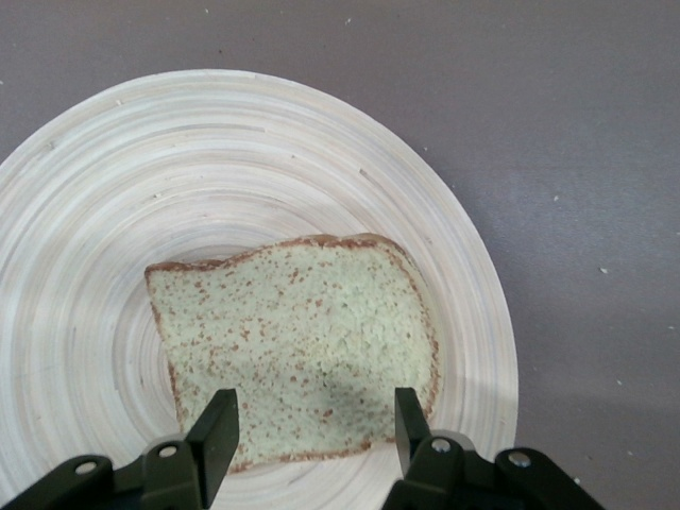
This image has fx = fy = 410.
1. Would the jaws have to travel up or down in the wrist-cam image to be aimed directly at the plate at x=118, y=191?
up
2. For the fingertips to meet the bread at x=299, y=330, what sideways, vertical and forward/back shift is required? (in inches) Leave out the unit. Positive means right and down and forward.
(-0.4, -0.8, 1.5)
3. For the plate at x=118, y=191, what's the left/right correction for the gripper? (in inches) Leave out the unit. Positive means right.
-4.1
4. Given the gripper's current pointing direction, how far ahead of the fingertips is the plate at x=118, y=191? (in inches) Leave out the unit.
2.2
